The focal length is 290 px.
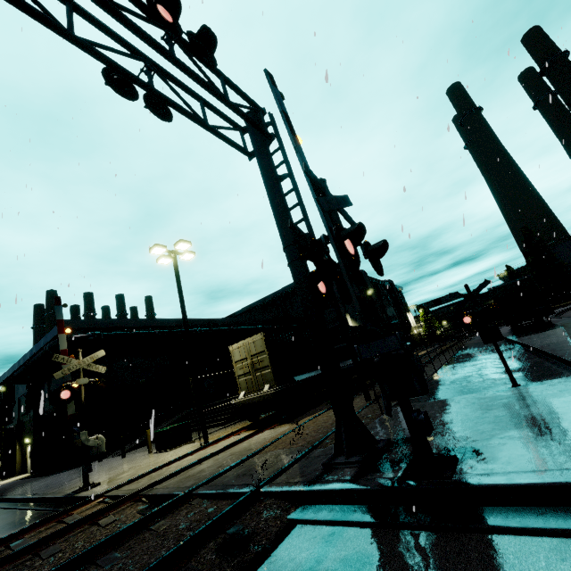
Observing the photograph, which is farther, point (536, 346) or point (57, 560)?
point (536, 346)

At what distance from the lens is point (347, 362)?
19172 mm

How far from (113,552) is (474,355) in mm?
21055

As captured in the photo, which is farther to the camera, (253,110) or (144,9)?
(253,110)

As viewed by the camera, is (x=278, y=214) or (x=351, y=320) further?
(x=351, y=320)

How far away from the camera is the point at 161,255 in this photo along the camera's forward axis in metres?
15.8

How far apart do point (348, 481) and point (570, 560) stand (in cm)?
265

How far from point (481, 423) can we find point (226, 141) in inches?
331

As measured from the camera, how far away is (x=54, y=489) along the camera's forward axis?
1275 cm

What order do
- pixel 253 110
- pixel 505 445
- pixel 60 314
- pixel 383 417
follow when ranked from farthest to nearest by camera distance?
pixel 60 314, pixel 383 417, pixel 253 110, pixel 505 445

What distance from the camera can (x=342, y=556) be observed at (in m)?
3.29

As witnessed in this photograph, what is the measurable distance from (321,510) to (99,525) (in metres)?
5.58

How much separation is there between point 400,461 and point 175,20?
8583 mm

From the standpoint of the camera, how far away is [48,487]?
1390 centimetres

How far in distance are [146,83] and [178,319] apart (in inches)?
1076

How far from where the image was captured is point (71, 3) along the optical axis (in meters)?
4.91

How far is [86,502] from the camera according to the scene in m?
8.23

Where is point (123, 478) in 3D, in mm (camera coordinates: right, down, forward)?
(-5942, 7088, 10477)

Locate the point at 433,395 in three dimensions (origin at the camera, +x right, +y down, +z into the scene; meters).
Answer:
(5.13, 3.83, 9.92)

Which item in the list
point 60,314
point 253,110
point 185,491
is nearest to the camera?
point 185,491

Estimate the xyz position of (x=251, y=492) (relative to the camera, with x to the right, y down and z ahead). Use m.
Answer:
(-0.61, 3.68, 5.06)

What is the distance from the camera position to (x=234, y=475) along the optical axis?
264 inches

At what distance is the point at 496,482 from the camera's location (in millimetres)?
3307
